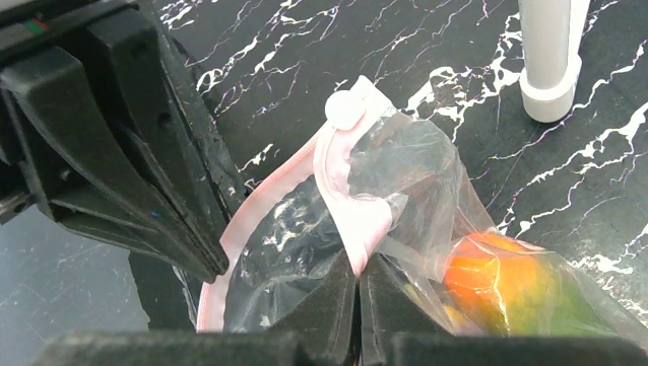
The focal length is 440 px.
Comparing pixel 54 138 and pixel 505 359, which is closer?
pixel 505 359

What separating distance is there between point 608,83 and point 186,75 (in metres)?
0.435

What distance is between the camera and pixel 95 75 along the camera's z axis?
179 mm

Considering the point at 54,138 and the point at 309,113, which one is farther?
the point at 309,113

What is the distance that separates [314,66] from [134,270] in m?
0.279

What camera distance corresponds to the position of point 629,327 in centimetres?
23.9

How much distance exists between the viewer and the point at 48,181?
0.190 m

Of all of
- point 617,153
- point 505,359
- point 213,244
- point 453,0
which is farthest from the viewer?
point 453,0

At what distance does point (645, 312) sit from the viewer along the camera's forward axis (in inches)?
9.86

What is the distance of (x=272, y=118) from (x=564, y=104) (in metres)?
0.268

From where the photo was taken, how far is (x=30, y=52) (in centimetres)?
15.4

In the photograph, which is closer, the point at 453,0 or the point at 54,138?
the point at 54,138

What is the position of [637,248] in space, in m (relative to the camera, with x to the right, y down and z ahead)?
(0.202, 0.042, 0.264)

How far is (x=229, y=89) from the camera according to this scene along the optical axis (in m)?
0.493

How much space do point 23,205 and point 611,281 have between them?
1.082ft

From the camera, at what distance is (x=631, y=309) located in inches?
10.02

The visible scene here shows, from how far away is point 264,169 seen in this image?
434mm

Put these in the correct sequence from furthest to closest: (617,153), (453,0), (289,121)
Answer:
(289,121), (453,0), (617,153)

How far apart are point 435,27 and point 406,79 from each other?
2.16 inches

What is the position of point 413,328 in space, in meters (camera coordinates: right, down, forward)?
(0.017, 0.028, 0.081)

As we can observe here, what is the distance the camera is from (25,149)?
171 mm

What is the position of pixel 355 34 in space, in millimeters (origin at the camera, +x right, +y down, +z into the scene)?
(32, -144, 434)

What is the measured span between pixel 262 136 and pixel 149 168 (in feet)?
0.834
